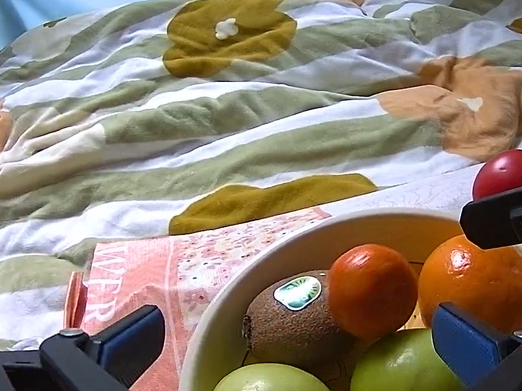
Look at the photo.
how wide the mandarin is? 3.8 cm.
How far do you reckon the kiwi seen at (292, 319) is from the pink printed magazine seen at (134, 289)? 12.5 cm.
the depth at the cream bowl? 20.6 cm.
